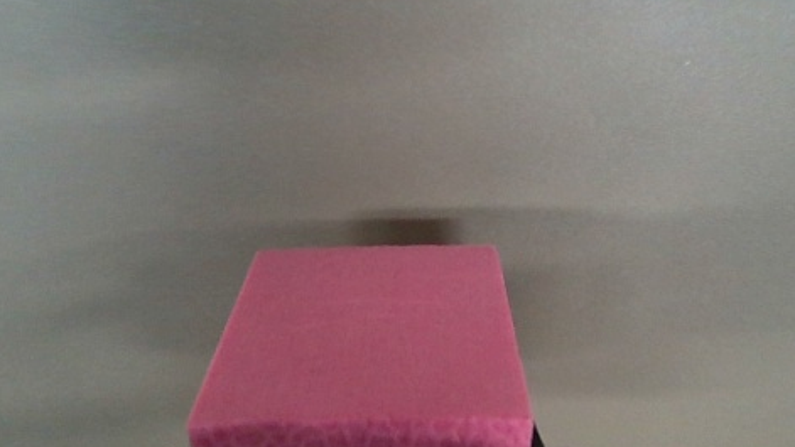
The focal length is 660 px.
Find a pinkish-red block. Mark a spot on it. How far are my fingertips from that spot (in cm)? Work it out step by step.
Where the fingertips would meet: pixel (379, 410), depth ≈ 16.4 cm
Pinkish-red block: pixel (360, 422), depth ≈ 10.7 cm
Ahead = object depth - fingertip depth = 10.7 - 16.4 = -5.7 cm
Right of the fingertips ≈ 0.1 cm
Down from the fingertips ≈ -1.9 cm
Distance = √(ahead² + right² + down²) = √((-5.7)² + 0.1² + (-1.9)²) = 6.0 cm
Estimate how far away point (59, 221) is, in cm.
19.1
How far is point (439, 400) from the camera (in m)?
0.110
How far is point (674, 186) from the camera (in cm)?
17.7
